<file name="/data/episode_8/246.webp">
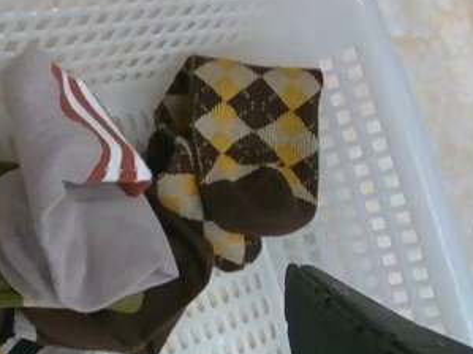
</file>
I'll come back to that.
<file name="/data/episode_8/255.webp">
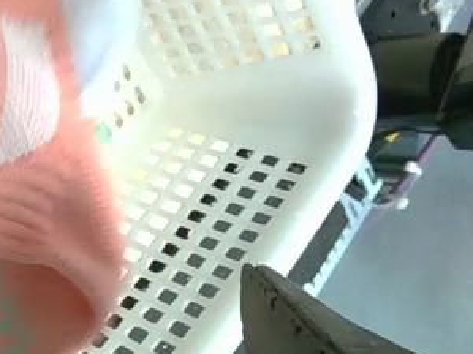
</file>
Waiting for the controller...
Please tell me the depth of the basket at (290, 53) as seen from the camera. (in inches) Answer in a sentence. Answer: The basket at (290, 53) appears at a camera distance of 12.8 inches.
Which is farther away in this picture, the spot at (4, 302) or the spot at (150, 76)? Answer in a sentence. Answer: Given the spot at (4, 302) and the spot at (150, 76), the farther one from the lens is the spot at (150, 76).
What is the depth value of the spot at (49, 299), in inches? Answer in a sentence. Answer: The depth at the spot at (49, 299) is 6.6 inches.
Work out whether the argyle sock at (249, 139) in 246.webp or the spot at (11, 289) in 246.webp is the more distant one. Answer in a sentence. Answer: In terms of distance to the camera, between the argyle sock at (249, 139) in 246.webp and the spot at (11, 289) in 246.webp the larger belongs to the argyle sock at (249, 139) in 246.webp.
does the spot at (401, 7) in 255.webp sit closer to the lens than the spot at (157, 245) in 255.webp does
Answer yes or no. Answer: no
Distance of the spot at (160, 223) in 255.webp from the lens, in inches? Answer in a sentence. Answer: From the look of it, the spot at (160, 223) in 255.webp is 12.5 inches from the camera.
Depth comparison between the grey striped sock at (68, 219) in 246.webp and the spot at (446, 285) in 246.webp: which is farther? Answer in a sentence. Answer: Ranking the grey striped sock at (68, 219) in 246.webp and the spot at (446, 285) in 246.webp by depth, the farther comes out as the spot at (446, 285) in 246.webp.
